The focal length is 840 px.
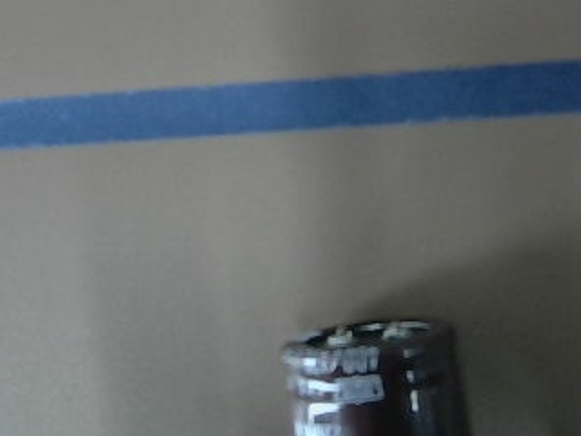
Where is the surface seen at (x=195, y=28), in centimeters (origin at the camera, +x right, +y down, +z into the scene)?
(-1.9, -3.7, 16.6)

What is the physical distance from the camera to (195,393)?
6.67 inches

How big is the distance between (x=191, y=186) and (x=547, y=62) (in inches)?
2.84

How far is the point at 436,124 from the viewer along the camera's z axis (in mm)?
157

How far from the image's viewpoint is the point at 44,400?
176 millimetres

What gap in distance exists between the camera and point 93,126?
171 millimetres

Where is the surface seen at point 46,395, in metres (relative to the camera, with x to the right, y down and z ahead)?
(-0.049, 0.036, 0.175)

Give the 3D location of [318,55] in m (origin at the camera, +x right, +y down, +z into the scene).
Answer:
(0.005, -0.031, 0.161)

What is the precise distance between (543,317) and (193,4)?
0.090 metres

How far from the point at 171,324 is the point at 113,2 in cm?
6.5

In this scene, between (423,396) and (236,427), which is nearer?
(423,396)

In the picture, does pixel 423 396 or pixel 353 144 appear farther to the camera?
pixel 353 144

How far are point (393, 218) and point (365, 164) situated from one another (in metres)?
0.012

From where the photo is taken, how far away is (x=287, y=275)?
16.4 cm

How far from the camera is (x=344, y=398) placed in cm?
13.3

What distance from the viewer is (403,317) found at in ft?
0.526

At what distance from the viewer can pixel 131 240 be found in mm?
170

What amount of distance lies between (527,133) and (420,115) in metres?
0.020

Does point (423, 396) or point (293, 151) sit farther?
point (293, 151)

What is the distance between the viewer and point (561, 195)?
0.153 metres
